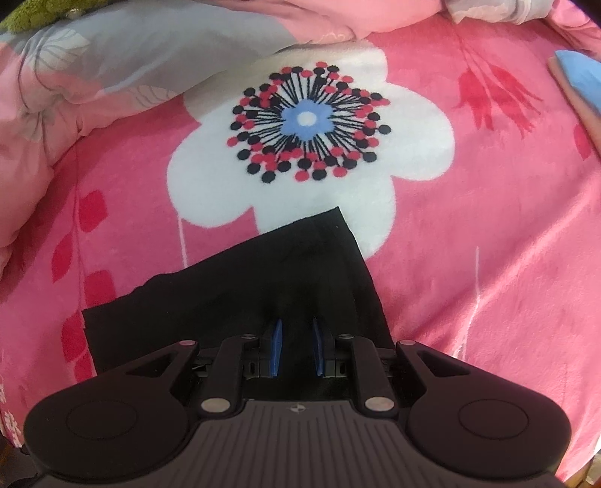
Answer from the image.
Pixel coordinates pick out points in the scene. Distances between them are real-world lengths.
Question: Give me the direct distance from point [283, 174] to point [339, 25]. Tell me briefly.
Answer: Straight line: 15 cm.

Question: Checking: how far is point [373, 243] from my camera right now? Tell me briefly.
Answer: Roughly 19 cm from the viewpoint.

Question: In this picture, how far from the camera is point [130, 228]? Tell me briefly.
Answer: 22 cm from the camera.

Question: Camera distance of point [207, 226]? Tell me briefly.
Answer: 21 cm from the camera.

